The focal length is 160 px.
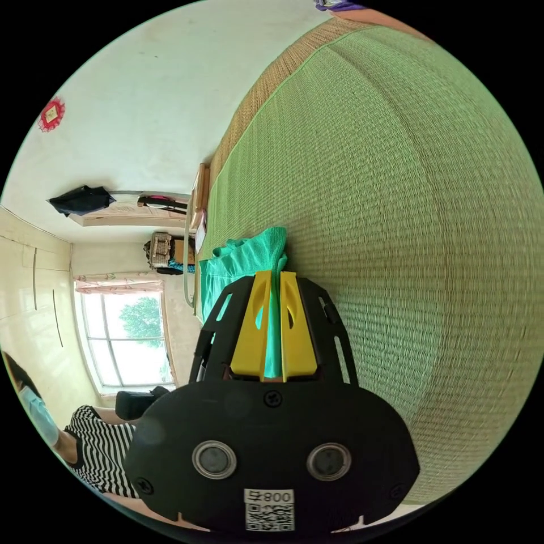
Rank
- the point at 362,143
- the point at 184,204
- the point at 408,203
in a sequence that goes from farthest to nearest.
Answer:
the point at 184,204 → the point at 362,143 → the point at 408,203

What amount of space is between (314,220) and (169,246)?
278.4 cm

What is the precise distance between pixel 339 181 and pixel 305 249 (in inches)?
3.84

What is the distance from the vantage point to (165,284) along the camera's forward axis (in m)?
2.904

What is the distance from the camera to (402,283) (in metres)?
0.106

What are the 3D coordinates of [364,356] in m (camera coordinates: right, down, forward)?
(0.090, 0.081, 0.132)

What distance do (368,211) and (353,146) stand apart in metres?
0.085

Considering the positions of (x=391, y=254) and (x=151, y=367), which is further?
(x=151, y=367)

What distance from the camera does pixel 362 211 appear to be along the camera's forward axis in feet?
0.449

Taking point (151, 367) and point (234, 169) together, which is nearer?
point (234, 169)

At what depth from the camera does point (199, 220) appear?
3.243 ft

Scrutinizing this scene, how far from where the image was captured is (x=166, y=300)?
9.612 ft

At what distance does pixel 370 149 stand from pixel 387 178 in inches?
1.64

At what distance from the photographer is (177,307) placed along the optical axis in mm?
3043

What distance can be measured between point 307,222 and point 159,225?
2.616 meters

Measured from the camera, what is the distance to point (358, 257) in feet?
0.475

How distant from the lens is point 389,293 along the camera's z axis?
0.117 metres

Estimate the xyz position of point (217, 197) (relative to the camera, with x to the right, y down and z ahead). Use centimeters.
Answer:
(-25.5, -35.2, 64.7)

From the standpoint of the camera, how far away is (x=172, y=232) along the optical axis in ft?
7.734

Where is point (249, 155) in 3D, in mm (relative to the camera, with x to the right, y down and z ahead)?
(-71, -339, 375)

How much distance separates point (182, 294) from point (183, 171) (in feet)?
8.991

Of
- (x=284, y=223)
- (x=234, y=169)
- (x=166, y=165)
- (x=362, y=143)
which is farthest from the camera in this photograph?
(x=166, y=165)

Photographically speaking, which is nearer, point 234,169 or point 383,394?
point 383,394
